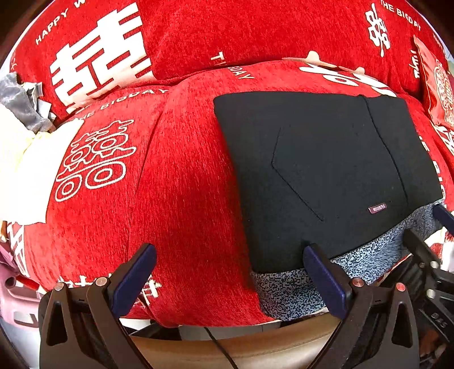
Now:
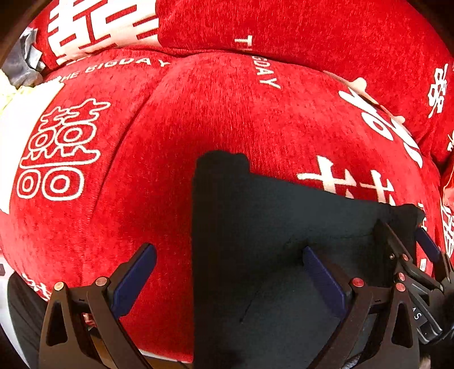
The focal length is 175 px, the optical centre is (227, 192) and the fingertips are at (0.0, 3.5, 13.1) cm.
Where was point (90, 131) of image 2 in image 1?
[123, 138]
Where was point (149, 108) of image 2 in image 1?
[166, 114]
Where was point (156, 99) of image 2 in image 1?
[170, 108]
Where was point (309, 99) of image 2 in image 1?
[277, 78]
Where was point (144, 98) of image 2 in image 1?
[159, 112]
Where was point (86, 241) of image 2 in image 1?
[132, 209]
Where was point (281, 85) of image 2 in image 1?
[254, 76]
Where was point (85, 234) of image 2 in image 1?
[131, 203]
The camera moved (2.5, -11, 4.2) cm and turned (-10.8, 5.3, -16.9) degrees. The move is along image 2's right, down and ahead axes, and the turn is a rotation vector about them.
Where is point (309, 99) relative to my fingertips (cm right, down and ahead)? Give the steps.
Match in image 1: (277, 78)
Lens distortion: too large to triangulate
Depth ≈ 22.1 cm
Right of the camera ≈ 12.7 cm
Down from the camera ≈ -14.3 cm
From the fingertips = (right, down, depth) - fingertips = (12.7, -14.3, 22.1) - (0.0, 3.5, 13.1) = (12.7, -17.8, 9.0) cm
Would closing now pinch that exact spot? no
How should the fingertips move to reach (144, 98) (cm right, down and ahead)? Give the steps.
Match in image 1: (159, 112)
Lens distortion: significant, but it mostly cancels in the depth
Without the rotation = (159, 112) rotated by (10.8, -5.3, 16.9) degrees = (166, 41)
Shift in y = 41 - 98 = -57 px
Pixels from centre = 41 - 192 = -151 px
Depth = (focal length · move down - pixels from centre · move ahead) / shift = (175 · (-11) - (-151) · 4.2) / (-57) = (-1925 - (-634.2)) / (-57) = -1290.8 / (-57) = 22.6 cm
Right of the camera ≈ -13.3 cm
Down from the camera ≈ -14.9 cm
From the fingertips = (right, down, depth) - fingertips = (-13.3, -14.9, 22.6) - (0.0, 3.5, 13.1) = (-13.3, -18.4, 9.5) cm
Would closing now pinch that exact spot? no
